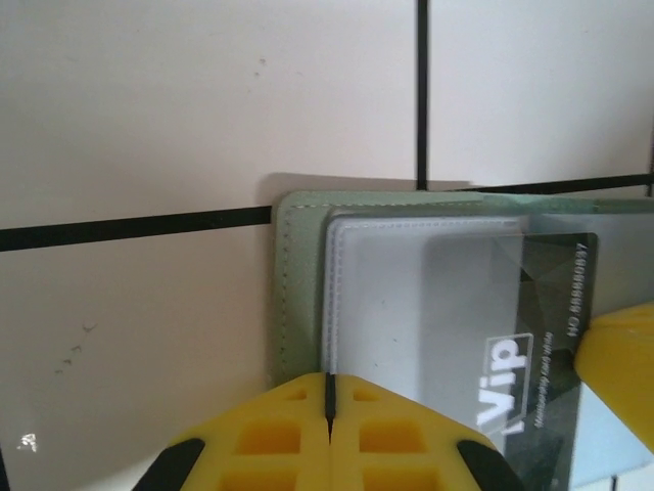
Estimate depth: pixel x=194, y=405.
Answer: 91 millimeters
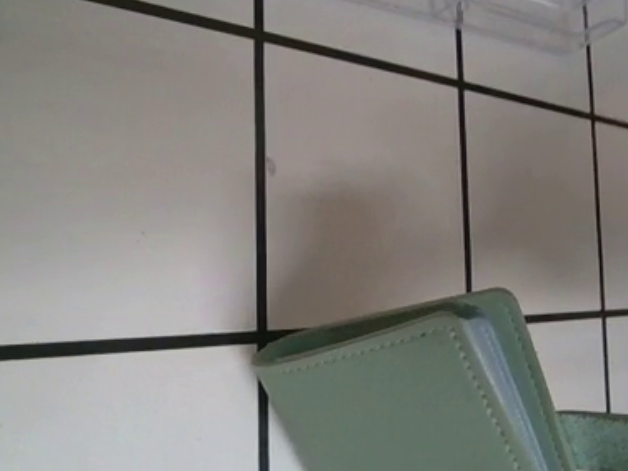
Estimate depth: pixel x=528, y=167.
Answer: 302 millimeters
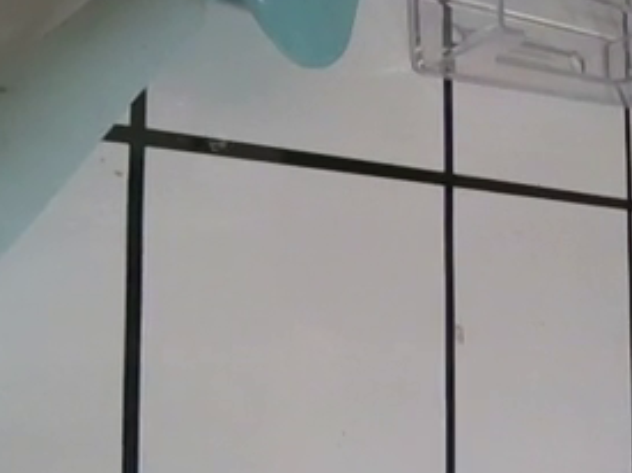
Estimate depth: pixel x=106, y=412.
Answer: 187 millimeters
